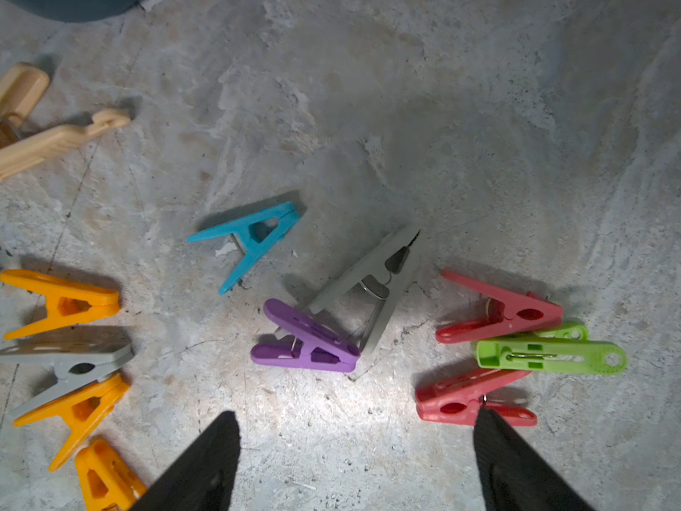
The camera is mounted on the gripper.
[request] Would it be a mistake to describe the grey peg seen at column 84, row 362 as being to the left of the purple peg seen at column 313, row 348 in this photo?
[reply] no
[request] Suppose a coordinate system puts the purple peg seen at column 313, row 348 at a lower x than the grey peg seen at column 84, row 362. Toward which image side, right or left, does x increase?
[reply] left
